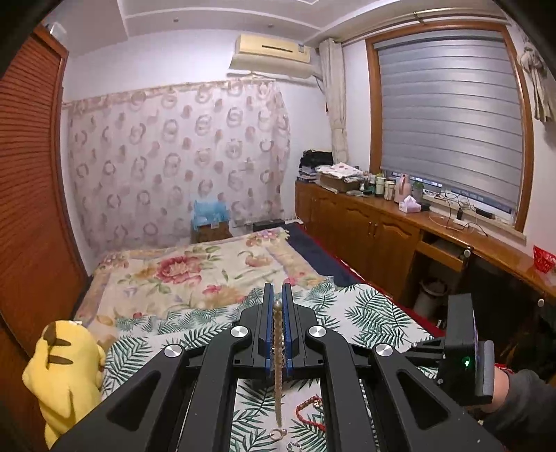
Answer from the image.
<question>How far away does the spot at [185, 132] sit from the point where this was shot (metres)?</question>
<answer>1.699</answer>
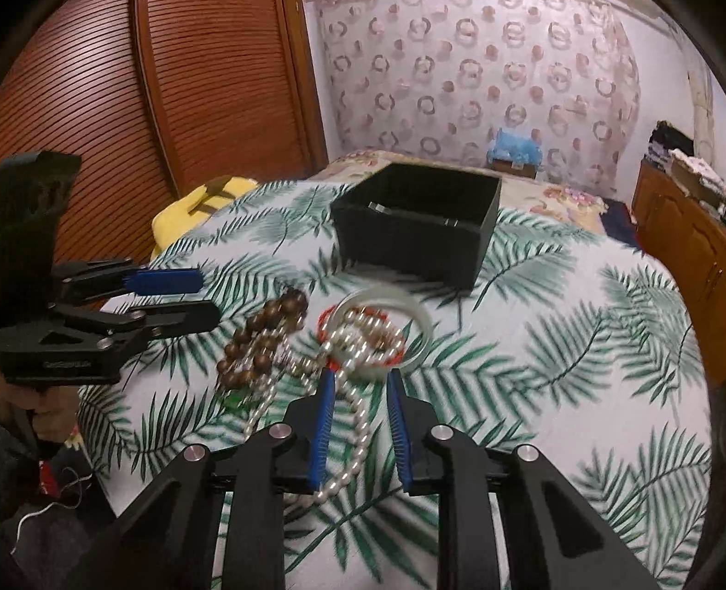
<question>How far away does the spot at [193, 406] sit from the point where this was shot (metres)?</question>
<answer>0.165</answer>
